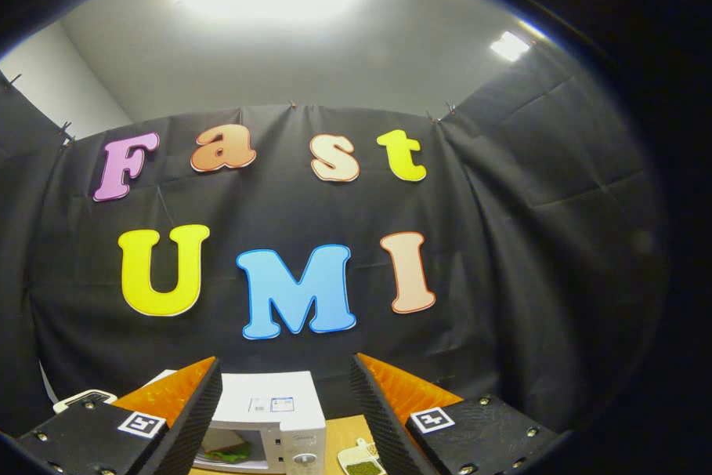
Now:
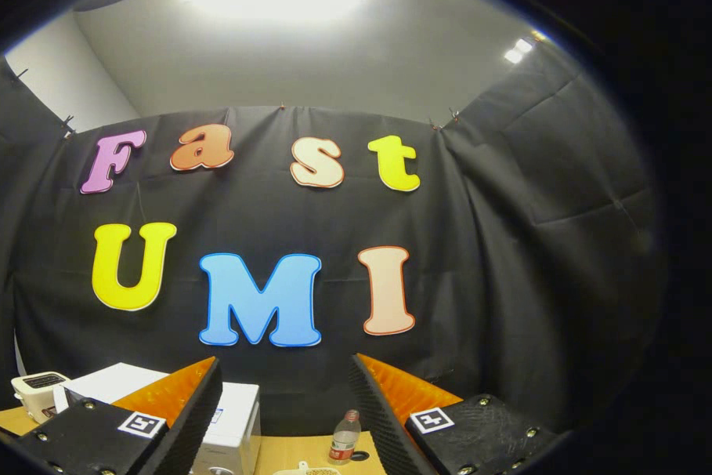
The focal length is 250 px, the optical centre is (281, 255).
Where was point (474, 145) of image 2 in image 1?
[471, 136]
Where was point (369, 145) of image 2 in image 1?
[378, 139]
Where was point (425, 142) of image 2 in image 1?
[426, 134]
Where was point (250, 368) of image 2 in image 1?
[295, 357]
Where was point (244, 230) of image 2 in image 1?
[275, 226]
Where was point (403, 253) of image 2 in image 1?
[419, 237]
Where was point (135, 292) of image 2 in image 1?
[173, 297]
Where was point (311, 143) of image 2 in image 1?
[326, 139]
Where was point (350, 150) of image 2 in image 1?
[361, 145]
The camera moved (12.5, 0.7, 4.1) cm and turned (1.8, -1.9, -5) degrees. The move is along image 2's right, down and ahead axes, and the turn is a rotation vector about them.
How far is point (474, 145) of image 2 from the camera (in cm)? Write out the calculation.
In image 1: (471, 136)
Lens distortion: too large to triangulate
Estimated depth: about 62.7 cm
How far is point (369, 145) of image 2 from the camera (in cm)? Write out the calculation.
In image 1: (378, 139)
Lens distortion: too large to triangulate
Estimated depth: about 80.7 cm
